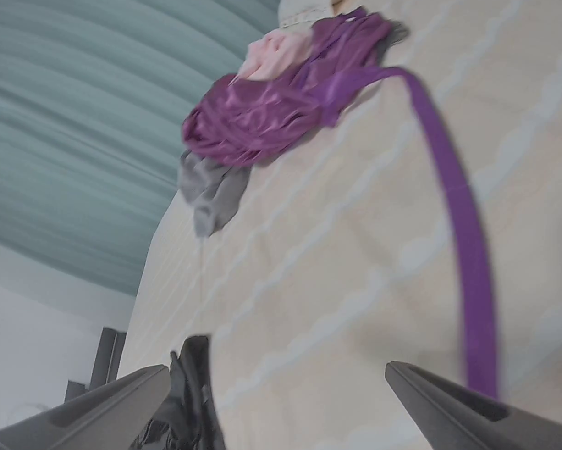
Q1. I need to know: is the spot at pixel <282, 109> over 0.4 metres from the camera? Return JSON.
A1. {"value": false}

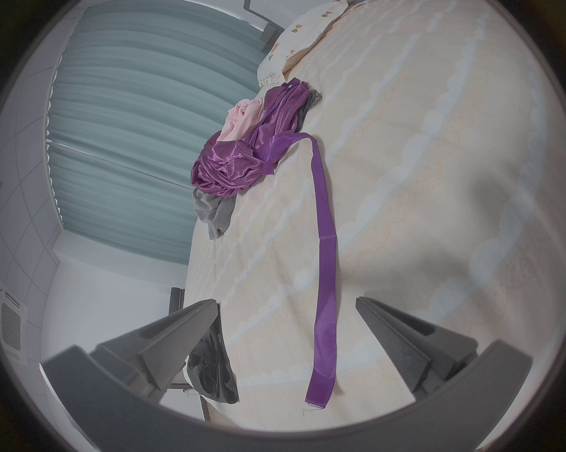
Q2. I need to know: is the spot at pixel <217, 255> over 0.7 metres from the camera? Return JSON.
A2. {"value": false}

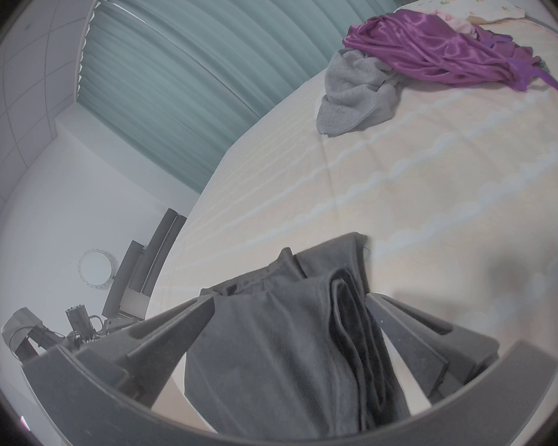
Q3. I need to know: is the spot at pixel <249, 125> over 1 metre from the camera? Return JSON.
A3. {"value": true}

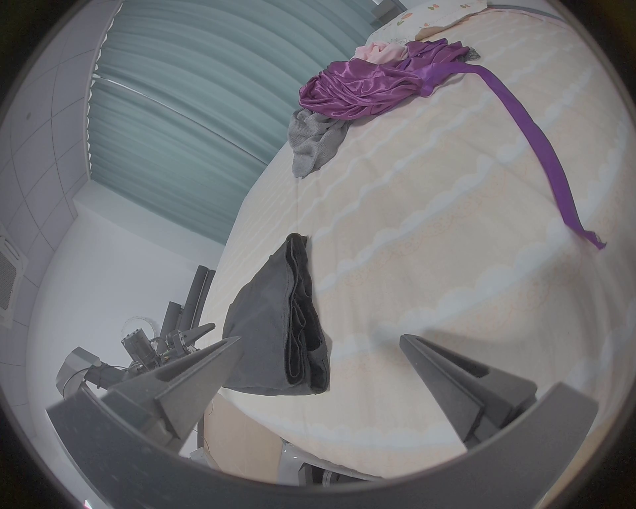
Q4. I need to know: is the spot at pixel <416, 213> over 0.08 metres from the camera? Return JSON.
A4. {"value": true}

